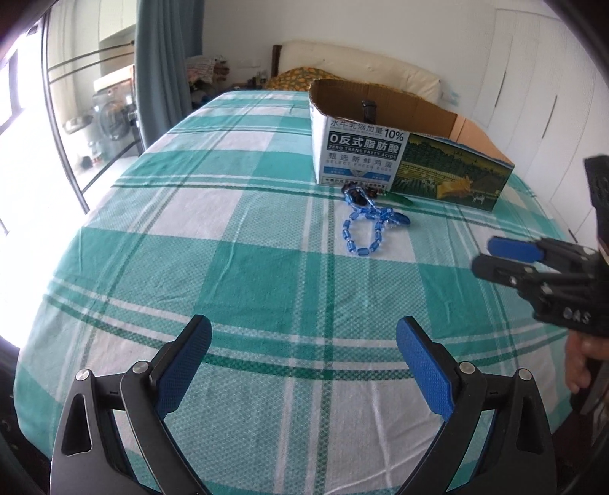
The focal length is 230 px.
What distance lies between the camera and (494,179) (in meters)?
0.22

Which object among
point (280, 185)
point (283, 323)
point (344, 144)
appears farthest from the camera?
point (280, 185)

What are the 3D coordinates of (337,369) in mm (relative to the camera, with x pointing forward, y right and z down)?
(129, 21, 71)

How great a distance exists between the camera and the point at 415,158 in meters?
0.22

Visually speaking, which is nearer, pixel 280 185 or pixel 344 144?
pixel 344 144

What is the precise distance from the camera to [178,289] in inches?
6.06

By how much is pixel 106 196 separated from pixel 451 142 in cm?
42.1

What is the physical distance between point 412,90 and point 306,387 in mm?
2646

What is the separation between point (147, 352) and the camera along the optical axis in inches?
4.69

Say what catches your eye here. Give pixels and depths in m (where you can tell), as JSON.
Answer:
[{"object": "blue bead bracelet", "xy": [364, 232]}, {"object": "checked bedsheet", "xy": [228, 236], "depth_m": 0.192}, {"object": "open cardboard box", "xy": [411, 168], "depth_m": 0.230}]

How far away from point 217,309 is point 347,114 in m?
0.38

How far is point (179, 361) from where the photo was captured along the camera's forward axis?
0.07 metres

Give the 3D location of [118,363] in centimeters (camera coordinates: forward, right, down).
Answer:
(10.8, -12.4, 7.5)

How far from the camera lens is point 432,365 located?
0.07 meters

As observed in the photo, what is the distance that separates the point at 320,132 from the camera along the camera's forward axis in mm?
213

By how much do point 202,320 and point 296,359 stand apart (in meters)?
0.06

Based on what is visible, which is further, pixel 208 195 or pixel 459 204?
pixel 459 204

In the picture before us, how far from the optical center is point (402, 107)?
1.107 ft
